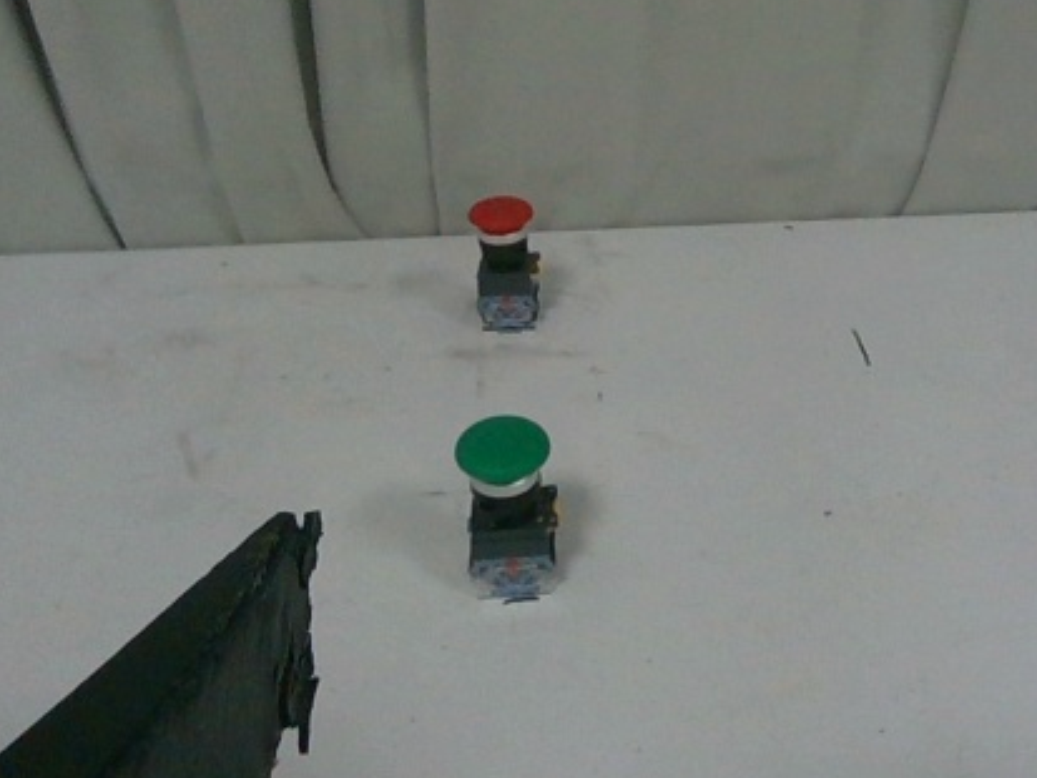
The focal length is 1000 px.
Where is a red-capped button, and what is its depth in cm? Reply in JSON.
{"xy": [500, 217], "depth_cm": 58.2}
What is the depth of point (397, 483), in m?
0.50
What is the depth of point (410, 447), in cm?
52.3
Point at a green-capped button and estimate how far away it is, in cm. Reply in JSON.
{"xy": [500, 450], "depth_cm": 40.7}
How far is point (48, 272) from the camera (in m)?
0.70
